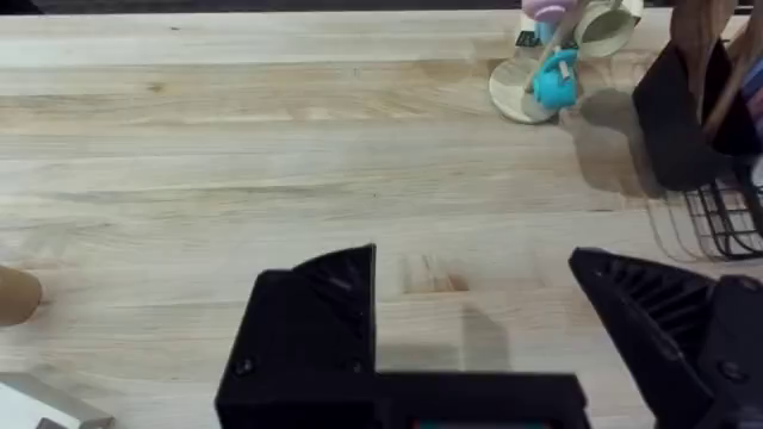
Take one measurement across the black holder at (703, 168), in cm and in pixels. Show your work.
Physical size ≈ 26.8 cm
Edge pixels: (662, 53), (751, 257)
Apparent size = sqrt((751 - 662)^2 + (257 - 53)^2) = 223 px
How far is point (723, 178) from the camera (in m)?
0.550
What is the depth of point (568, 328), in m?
0.483
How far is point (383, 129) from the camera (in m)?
0.564
